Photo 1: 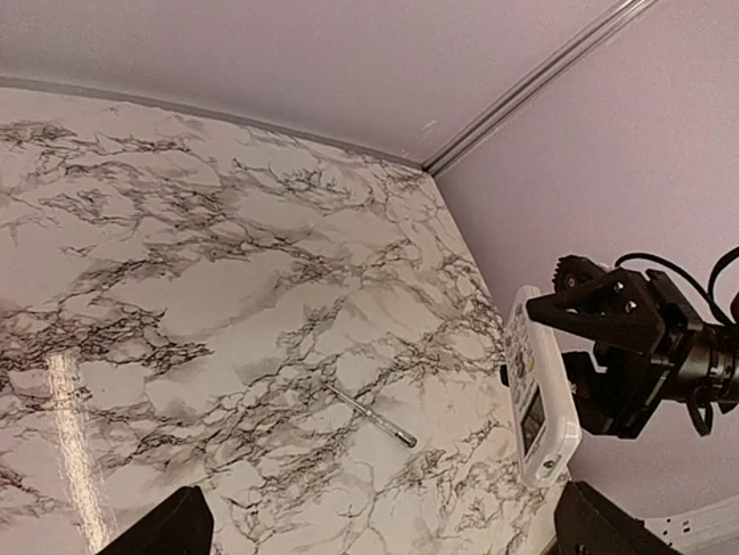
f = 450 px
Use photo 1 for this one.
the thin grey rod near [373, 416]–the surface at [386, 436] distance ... 3.0 cm.
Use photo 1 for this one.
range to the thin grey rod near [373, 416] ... 46.7 cm.
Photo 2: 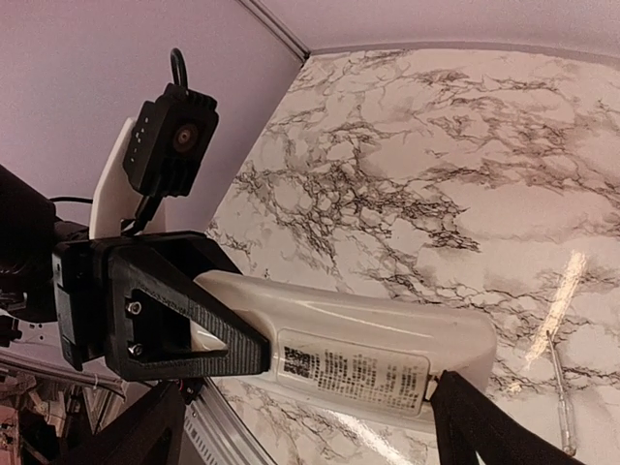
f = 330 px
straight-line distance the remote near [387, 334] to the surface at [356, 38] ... 71.4 cm.
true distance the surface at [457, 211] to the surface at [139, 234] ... 34.9 cm.
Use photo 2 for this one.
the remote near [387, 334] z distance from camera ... 10.4 cm.
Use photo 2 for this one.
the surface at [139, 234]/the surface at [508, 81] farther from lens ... The surface at [508, 81].
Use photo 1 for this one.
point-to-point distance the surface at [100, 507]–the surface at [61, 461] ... 4.4 cm.
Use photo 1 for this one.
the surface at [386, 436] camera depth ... 47.4 cm.
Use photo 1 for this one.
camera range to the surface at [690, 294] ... 59.6 cm.
